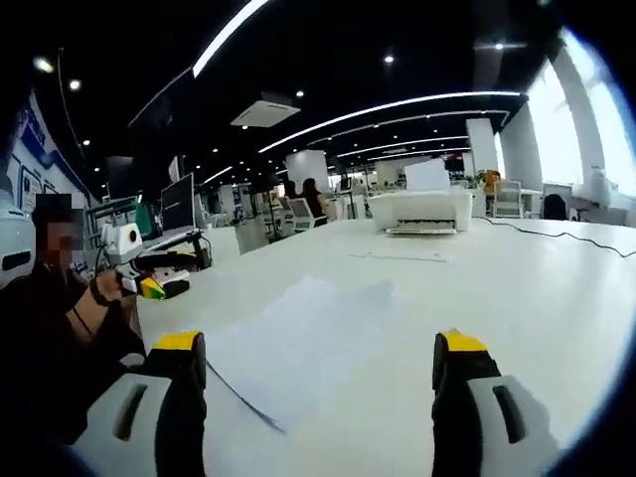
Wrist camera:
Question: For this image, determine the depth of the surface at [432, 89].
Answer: Relative to the camera, the surface at [432, 89] sits at a depth of 9.0 ft.

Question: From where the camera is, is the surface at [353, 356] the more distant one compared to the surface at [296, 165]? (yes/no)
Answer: no

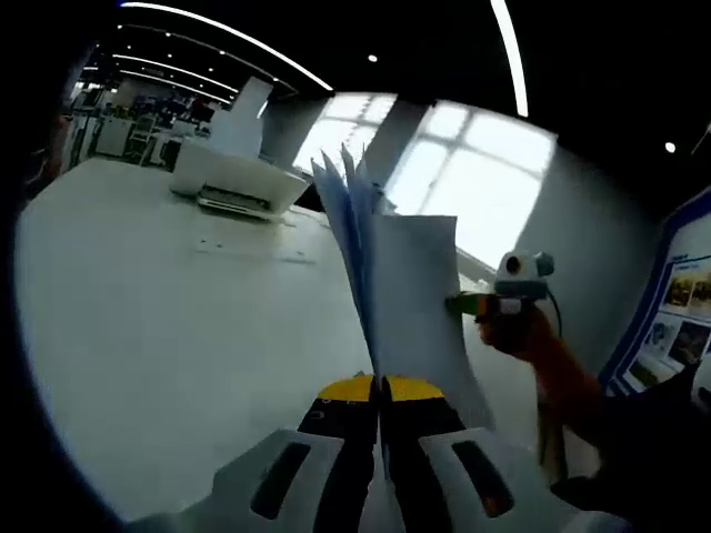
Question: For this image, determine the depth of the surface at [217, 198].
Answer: Relative to the camera, the surface at [217, 198] sits at a depth of 1.7 ft.

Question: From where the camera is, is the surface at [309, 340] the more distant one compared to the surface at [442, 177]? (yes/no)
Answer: no

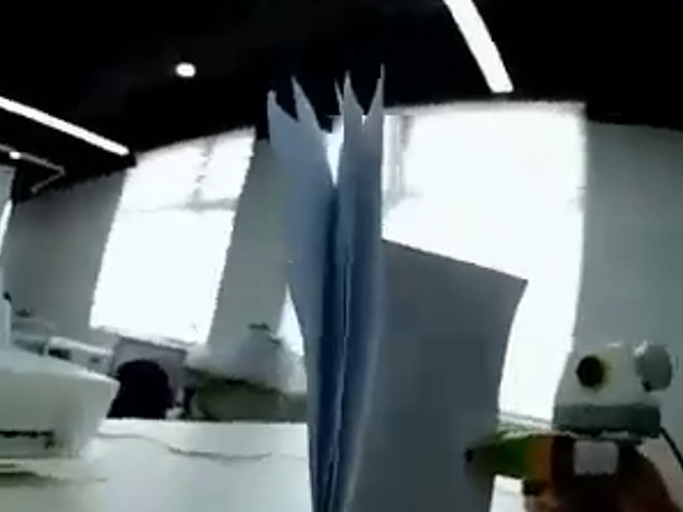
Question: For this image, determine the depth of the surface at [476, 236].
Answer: Relative to the camera, the surface at [476, 236] sits at a depth of 8.8 ft.

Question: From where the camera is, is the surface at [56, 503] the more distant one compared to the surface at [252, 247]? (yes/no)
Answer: no

